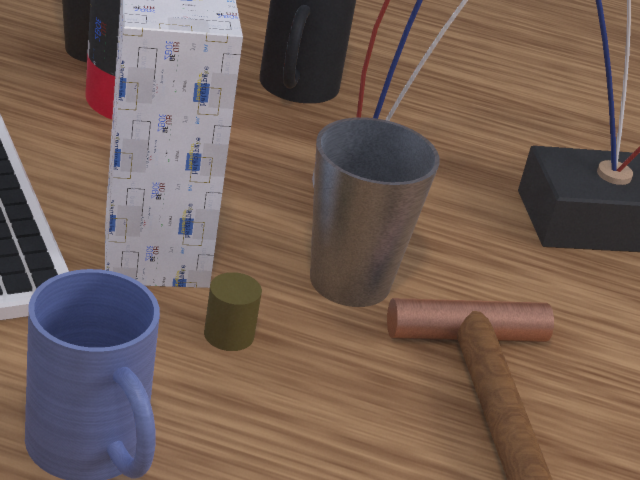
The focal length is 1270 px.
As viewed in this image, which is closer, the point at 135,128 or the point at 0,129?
the point at 135,128

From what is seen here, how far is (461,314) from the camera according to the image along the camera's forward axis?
845 millimetres

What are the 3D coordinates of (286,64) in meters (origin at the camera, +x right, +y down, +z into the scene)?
(-0.027, -0.144, 1.034)

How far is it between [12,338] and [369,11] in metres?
0.606

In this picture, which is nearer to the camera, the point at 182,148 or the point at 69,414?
the point at 69,414

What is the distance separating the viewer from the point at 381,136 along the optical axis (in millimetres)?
870

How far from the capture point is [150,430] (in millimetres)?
652

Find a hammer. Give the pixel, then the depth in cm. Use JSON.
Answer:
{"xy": [486, 363], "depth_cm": 80.8}

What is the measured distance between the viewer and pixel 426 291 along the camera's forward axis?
2.956 ft

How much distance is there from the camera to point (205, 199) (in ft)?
2.692

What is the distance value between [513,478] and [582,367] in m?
0.147

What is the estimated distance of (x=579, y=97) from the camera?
1185 mm

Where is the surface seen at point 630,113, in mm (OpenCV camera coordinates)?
(288, -117, 1174)

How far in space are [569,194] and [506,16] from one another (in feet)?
1.344

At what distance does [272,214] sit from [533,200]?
0.681 feet

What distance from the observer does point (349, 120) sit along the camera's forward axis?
85.9 cm

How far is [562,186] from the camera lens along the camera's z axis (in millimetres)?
957

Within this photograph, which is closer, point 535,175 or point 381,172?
point 381,172
